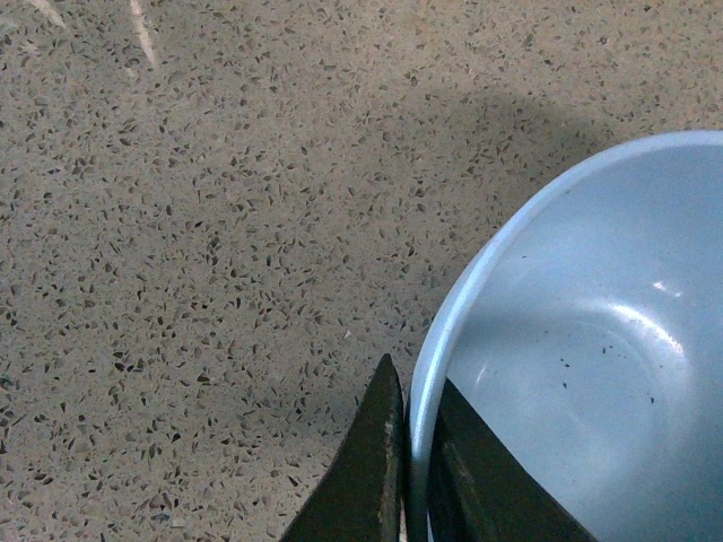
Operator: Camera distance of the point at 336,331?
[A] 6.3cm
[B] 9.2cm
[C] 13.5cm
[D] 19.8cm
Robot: C
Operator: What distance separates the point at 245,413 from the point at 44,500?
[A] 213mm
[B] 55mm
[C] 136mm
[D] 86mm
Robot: B
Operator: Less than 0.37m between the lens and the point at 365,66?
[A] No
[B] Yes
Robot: B
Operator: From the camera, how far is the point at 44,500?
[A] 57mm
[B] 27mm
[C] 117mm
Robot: C
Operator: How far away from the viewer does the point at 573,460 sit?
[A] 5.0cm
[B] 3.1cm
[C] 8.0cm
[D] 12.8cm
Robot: D
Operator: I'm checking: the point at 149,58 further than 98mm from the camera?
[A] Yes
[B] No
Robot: A
